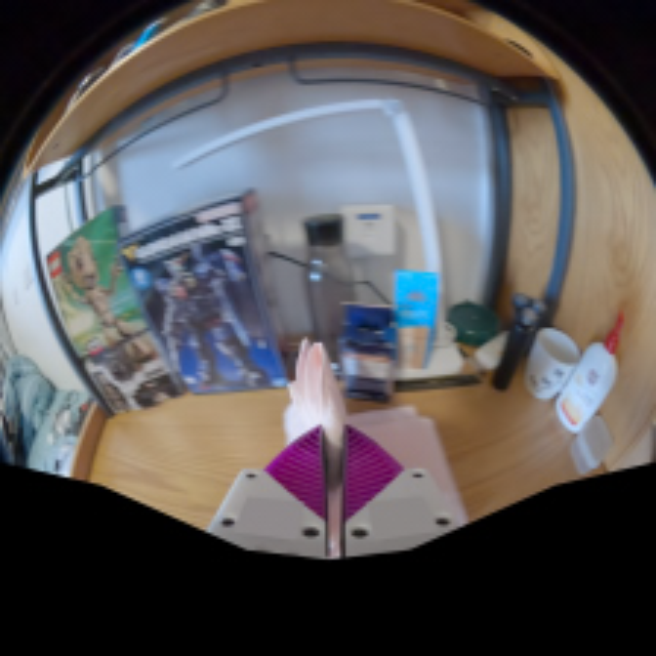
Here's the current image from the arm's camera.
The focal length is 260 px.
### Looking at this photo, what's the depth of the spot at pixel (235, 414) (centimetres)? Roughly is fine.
38 cm

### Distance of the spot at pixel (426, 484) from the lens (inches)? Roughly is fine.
3 in

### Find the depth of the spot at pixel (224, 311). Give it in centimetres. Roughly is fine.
32 cm

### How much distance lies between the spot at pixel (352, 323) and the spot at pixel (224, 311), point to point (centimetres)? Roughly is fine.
17 cm

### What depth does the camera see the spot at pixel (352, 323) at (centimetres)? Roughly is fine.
35 cm

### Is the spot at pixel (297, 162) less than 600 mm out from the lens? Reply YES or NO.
YES

